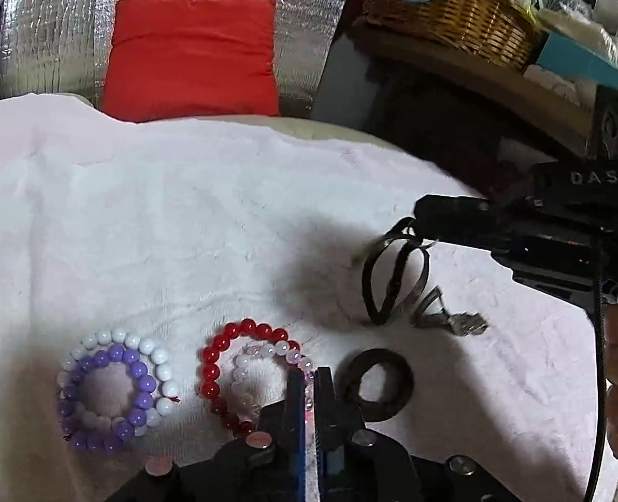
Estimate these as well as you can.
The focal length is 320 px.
Judging by depth only, is the spot at pixel (x=550, y=412) nearer to the viewer than the spot at pixel (x=172, y=167)?
=> Yes.
Which is closest to the camera between the spot at pixel (x=228, y=147) and the red cushion @ (x=192, y=59)?
=> Going with the spot at pixel (x=228, y=147).
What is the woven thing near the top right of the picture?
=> It is a brown wicker basket.
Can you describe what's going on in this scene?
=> Several rings of beads and some dark loops are laid out on a table covered with a pale cloth. A black mechanical arm reaches in from the right with dark loops hanging at its tip, while a black gripper is visible at the bottom. Behind the table there is some household clutter and a shiny silver surface.
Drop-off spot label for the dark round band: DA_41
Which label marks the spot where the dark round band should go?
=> The dark round band should go to the spot labelled DA_41.
I'd like the distance from the camera to the spot at pixel (x=527, y=86). Roughly is fine.
=> 40 cm or so.
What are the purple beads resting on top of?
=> The purple beads are resting on a string of pale, whitish beads.
is the spot at pixel (x=396, y=421) more distant from the lens than the point @ (x=147, y=229)
=> No.
